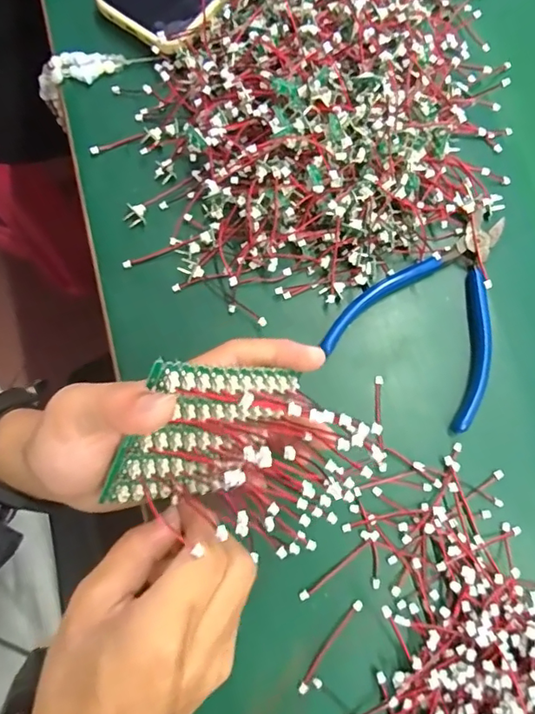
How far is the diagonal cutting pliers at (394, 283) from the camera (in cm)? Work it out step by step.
Edges: (327, 356), (504, 218)
Real span across the line of sight ≈ 14.5 cm
Span in pixels = √((504 − 327)² + (356 − 218)²) = 224 px
Focal length ≈ 520 px
Depth = focal length × real span / span in pixels = 520 × 14.5 / 224 = 33.7 cm
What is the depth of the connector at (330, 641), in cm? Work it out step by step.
Edges: (356, 600), (304, 694)
Real span across the line of sight ≈ 6.1 cm
Span in pixels = √((356 − 304)² + (694 − 600)²) = 107 px
Depth = focal length × real span / span in pixels = 520 × 6.1 / 107 = 29.6 cm
